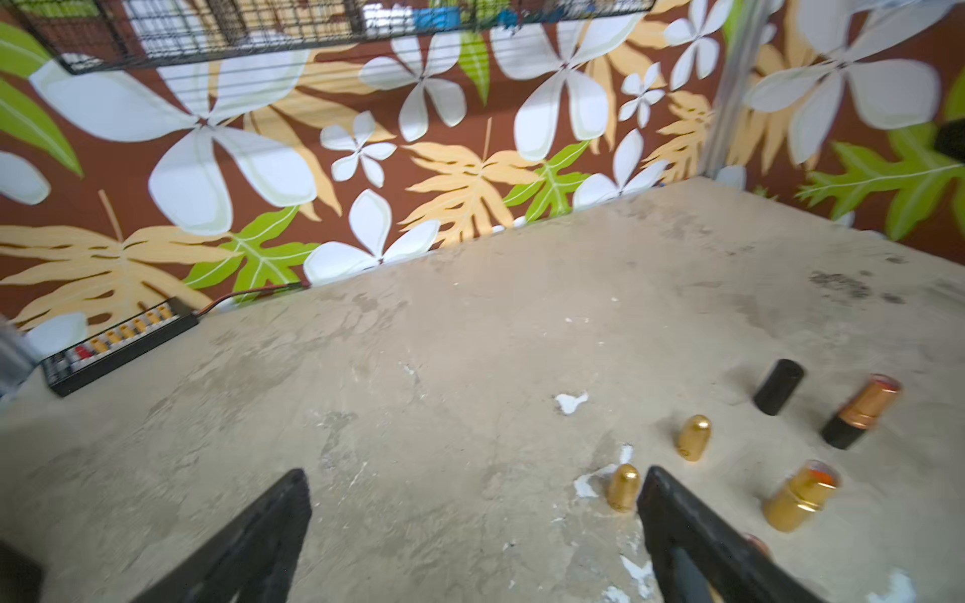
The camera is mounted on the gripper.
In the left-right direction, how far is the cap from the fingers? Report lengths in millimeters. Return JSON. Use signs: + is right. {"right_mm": 251}
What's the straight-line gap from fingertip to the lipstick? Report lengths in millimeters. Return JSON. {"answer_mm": 328}
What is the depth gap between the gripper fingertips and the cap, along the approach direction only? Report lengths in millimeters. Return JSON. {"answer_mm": 158}
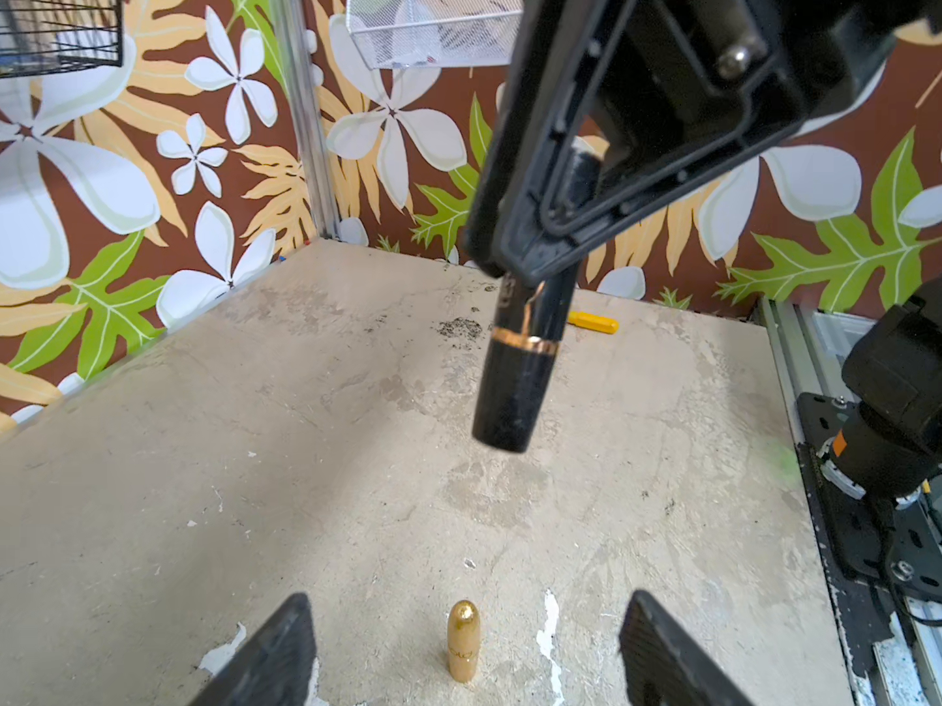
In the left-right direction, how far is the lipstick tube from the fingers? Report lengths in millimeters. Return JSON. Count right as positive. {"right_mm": 11}
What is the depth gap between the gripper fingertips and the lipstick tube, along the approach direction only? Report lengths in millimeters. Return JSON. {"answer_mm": 43}
